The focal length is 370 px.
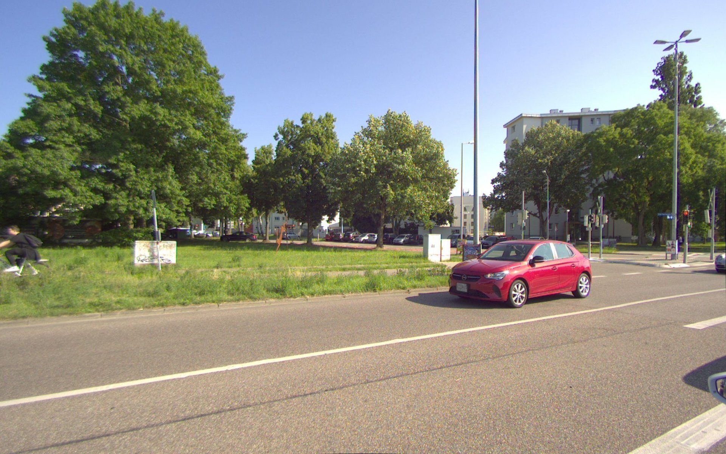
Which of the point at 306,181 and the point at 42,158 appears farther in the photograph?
the point at 306,181

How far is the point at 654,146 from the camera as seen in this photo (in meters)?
40.9

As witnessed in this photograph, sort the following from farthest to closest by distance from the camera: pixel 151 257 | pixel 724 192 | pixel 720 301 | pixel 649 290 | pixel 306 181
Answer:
pixel 724 192 > pixel 306 181 > pixel 151 257 > pixel 649 290 > pixel 720 301

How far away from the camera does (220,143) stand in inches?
1323

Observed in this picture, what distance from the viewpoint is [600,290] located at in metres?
10.1

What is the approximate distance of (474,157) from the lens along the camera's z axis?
13186 millimetres

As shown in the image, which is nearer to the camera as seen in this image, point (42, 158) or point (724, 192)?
point (42, 158)

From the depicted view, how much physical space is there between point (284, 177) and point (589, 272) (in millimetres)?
31493

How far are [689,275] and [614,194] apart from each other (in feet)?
148

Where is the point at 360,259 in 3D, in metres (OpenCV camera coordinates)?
(-0.31, 1.53, 20.10)

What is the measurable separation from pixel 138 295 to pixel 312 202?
101ft

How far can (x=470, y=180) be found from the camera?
43.9ft

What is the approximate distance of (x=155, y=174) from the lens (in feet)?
97.9

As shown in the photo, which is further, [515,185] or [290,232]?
[290,232]

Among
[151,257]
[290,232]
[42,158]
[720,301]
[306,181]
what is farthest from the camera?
[290,232]

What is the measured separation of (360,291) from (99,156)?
28736mm

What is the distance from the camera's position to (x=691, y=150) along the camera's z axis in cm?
4387

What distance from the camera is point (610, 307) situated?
777 cm

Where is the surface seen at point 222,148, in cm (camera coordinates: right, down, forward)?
(-1466, -798, 3814)

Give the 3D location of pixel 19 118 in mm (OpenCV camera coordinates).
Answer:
(-25490, -7870, 27360)

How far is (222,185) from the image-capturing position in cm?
3626

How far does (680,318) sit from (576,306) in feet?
5.60

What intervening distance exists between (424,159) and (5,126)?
32.6m
